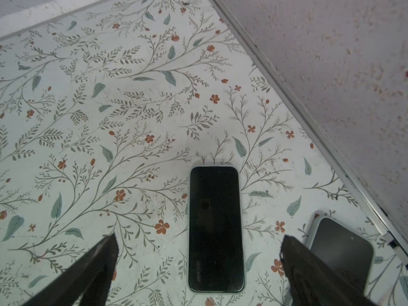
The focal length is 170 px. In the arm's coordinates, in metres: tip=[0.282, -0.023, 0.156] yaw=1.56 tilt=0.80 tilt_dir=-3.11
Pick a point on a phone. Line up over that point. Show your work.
Phone: at (215, 229)
Spot straight below the gripper: (204, 225)
Gap right in the picture ≈ 0.016 m
Gap up in the picture ≈ -0.004 m
Picture right, in the arm's axes = (cos(yaw), sin(yaw)) = (cos(1.56), sin(1.56)) = (0.011, 1.000)
Picture up, in the arm's axes = (-sin(yaw), cos(yaw)) = (-1.000, 0.011)
Move = gap right · picture right + gap up · picture up = 0.016 · (0.011, 1.000) + (-0.004) · (-1.000, 0.011) = (0.004, 0.016) m
Goal = tip + move = (0.282, -0.023) + (0.004, 0.016) = (0.286, -0.007) m
Distance to move = √(0.004² + 0.016²) = 0.016 m
Lined up already (within 0.02 m)? 0.016 < 0.02, so yes
